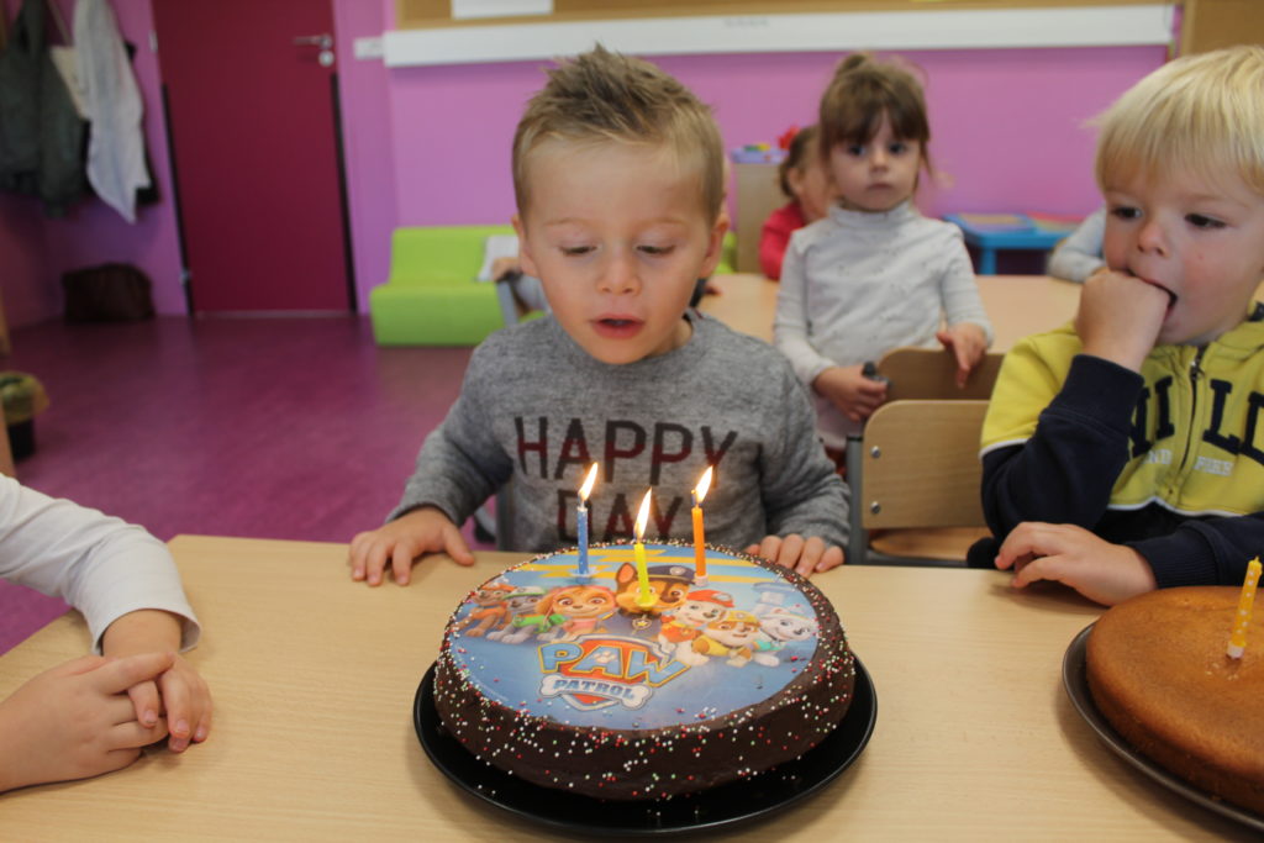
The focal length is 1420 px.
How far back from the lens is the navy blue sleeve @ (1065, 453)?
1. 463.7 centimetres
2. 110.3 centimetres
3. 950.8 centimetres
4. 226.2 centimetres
2
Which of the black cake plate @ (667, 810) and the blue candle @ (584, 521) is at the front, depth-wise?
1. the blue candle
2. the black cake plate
2
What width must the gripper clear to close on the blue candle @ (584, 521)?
0.7 centimetres
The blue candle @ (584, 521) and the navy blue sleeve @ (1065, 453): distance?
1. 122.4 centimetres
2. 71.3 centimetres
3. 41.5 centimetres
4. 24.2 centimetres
3
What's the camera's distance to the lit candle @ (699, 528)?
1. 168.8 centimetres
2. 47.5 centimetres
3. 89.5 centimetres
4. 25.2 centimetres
3
